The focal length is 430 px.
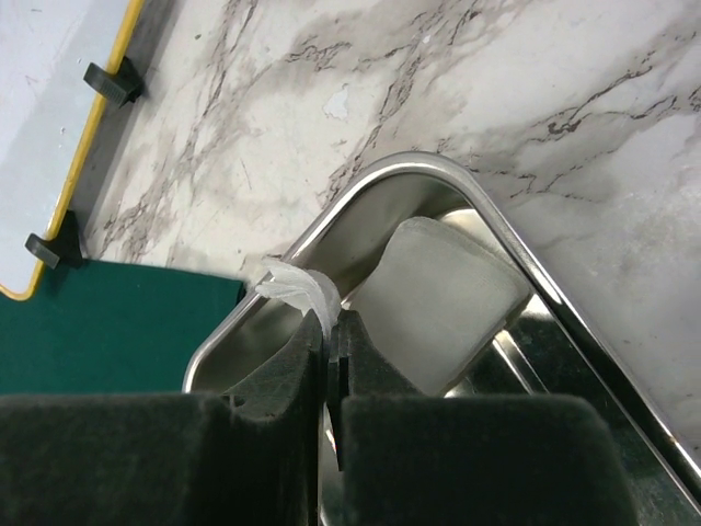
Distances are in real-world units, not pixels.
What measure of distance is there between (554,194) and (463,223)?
0.031m

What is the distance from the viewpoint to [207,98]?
0.859ft

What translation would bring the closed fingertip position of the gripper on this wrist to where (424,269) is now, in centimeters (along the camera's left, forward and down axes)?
(-3.2, 0.1, -1.7)

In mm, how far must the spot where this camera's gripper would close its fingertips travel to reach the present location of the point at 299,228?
71

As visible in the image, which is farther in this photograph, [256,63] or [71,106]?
[71,106]

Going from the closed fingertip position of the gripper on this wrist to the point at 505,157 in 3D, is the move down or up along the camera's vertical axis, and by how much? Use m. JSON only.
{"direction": "up", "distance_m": 0.055}

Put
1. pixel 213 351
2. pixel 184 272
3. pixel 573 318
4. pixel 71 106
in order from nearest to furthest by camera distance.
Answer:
pixel 573 318 < pixel 213 351 < pixel 184 272 < pixel 71 106

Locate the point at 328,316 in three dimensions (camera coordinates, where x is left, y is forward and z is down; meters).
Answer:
(0.008, 0.133, 0.016)

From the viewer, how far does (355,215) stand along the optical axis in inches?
5.52

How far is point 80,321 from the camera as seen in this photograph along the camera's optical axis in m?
0.354

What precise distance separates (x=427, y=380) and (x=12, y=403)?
128 millimetres

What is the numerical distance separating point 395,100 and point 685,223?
4.35 inches

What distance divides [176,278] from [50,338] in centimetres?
21.3

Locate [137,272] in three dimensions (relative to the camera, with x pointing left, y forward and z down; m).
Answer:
(0.152, 0.303, 0.005)

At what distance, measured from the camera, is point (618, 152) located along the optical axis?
0.418 feet

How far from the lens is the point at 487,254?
0.143m

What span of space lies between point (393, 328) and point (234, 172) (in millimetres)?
139

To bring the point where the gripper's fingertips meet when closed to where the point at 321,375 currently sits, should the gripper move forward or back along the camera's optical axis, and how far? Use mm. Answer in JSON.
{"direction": "back", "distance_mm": 53}

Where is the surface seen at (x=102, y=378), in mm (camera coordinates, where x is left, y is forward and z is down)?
(192, 327, 87)

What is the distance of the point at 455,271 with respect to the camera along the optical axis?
0.144 m

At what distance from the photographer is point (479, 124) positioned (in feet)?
0.508

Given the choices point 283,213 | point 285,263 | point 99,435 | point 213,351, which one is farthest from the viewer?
point 283,213

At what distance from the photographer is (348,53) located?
0.194 metres

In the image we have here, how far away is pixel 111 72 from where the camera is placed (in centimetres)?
28.5

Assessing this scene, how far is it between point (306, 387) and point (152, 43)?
319 mm

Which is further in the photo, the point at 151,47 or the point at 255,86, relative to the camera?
the point at 151,47

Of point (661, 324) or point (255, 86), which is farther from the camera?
point (255, 86)
